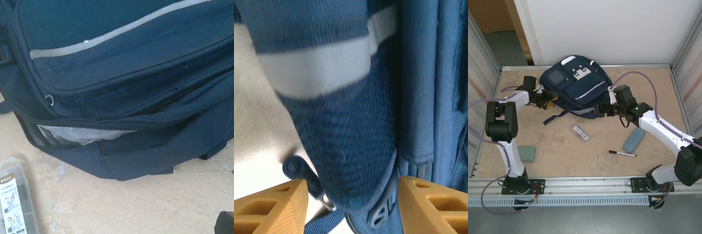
How far apart are the fingertips and the label @ <18, 222>?
Roughly 20.0cm

